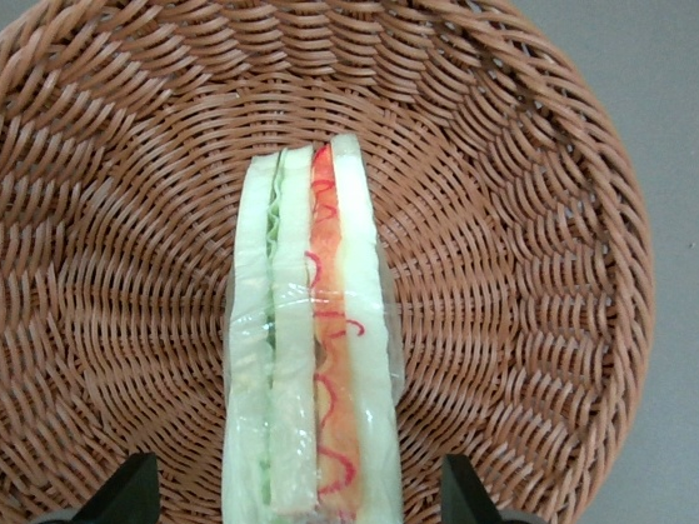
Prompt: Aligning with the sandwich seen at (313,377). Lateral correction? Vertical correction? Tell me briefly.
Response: 0.4 centimetres to the right and 3.6 centimetres up.

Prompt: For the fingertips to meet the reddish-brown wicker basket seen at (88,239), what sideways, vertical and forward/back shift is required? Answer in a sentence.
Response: 10.4 centimetres to the left, 7.2 centimetres up and 7.4 centimetres forward to get there.

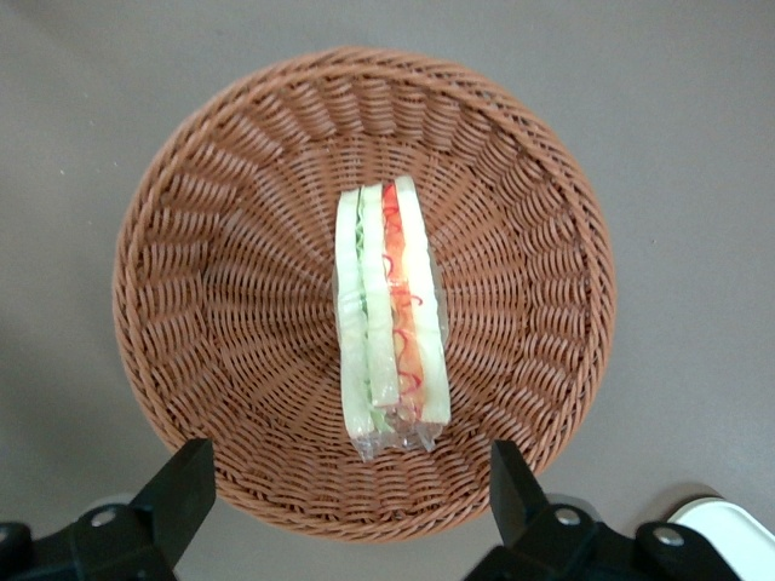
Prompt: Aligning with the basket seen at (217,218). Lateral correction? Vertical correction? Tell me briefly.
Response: 9.9 centimetres to the left and 7.9 centimetres up.

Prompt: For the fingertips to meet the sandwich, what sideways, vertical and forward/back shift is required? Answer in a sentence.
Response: 1.2 centimetres to the right, 3.2 centimetres up and 6.8 centimetres forward to get there.

